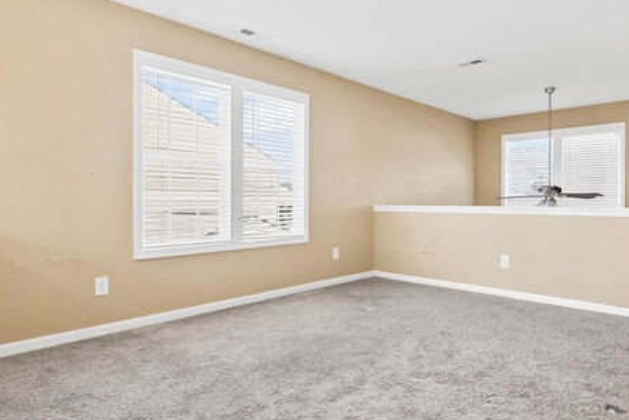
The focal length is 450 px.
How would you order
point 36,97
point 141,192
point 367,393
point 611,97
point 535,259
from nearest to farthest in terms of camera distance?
1. point 367,393
2. point 36,97
3. point 141,192
4. point 535,259
5. point 611,97

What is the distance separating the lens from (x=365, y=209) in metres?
5.46

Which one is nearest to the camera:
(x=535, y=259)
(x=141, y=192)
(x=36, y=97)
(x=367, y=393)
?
(x=367, y=393)

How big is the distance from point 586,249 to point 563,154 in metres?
3.26

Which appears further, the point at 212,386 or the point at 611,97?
the point at 611,97

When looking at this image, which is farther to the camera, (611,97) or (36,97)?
(611,97)

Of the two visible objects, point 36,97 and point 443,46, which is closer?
point 36,97

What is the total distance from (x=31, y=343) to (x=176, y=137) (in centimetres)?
174

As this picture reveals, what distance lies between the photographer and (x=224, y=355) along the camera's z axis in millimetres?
2883

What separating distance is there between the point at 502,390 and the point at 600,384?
0.55 metres

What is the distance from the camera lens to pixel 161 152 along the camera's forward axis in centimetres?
361

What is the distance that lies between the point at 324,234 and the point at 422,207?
1187 millimetres

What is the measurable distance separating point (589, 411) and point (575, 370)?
20.7 inches

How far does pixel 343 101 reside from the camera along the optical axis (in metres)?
5.14

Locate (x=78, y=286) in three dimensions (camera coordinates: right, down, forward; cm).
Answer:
(-163, 52, 322)

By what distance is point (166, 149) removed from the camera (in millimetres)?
3642

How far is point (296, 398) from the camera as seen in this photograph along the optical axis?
2277mm

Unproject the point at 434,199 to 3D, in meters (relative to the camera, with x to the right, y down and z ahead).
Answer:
(1.83, -0.17, 6.65)

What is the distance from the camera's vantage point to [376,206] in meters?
5.55

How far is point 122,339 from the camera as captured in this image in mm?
3239

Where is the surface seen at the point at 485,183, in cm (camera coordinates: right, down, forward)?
(296, -47, 752)

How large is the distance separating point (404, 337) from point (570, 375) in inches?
41.9

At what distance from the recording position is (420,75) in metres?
4.99
